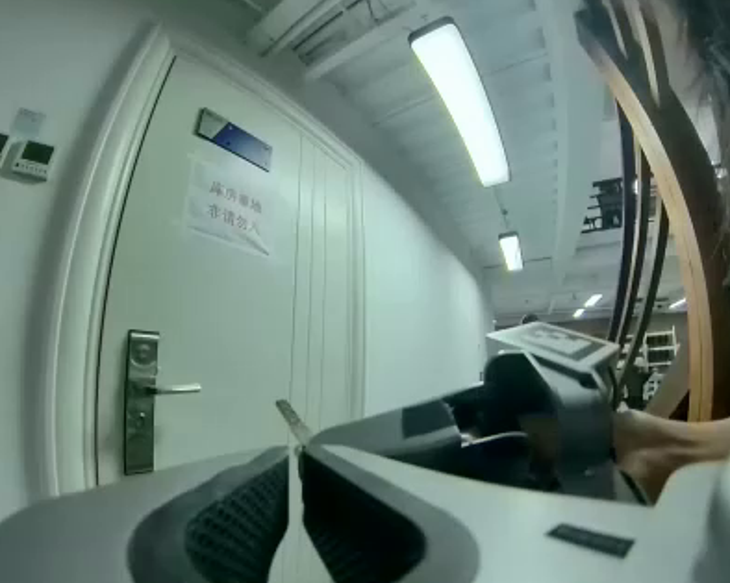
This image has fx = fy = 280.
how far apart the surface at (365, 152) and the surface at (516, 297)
Around 395 cm.
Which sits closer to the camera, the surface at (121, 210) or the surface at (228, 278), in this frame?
The surface at (121, 210).
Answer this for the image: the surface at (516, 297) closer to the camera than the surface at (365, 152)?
No.
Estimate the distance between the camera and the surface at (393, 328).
Around 147 cm.
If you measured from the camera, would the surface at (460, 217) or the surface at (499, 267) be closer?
The surface at (460, 217).
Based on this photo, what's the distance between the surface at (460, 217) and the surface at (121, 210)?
Around 286 cm.
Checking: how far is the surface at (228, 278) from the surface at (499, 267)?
Around 404 cm.
